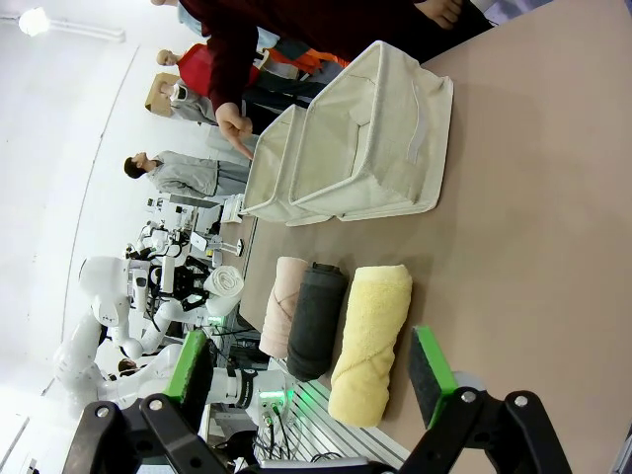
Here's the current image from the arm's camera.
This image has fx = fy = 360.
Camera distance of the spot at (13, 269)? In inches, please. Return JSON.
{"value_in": 127.8}
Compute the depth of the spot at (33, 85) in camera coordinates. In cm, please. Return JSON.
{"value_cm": 327.3}
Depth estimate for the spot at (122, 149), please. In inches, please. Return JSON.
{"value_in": 152.2}
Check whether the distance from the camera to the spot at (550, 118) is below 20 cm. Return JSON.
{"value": false}
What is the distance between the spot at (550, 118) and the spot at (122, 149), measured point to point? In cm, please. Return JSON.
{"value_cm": 453.0}
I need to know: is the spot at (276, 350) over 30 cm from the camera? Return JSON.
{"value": true}
